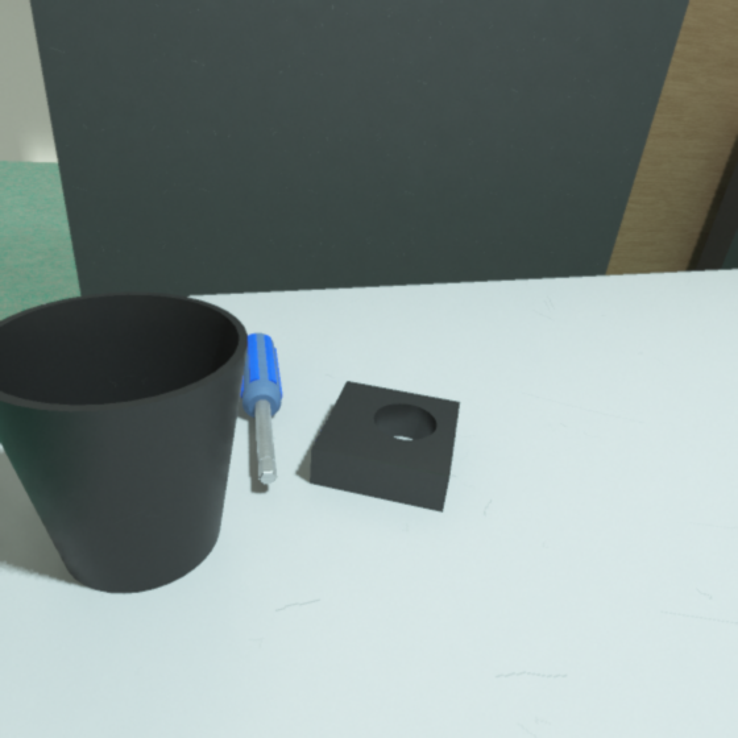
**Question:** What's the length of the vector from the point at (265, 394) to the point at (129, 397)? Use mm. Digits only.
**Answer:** 73

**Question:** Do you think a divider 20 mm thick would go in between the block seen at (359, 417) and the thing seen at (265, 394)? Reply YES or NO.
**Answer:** NO

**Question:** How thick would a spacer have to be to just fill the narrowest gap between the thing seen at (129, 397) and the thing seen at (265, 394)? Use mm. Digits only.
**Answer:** 17

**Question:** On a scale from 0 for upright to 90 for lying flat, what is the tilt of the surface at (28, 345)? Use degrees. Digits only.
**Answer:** 9

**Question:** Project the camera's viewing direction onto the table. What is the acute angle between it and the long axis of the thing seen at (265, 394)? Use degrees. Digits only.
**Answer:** 15

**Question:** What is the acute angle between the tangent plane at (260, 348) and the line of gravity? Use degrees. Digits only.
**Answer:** 83

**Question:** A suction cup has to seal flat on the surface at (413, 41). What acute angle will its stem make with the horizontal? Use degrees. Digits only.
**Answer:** 0

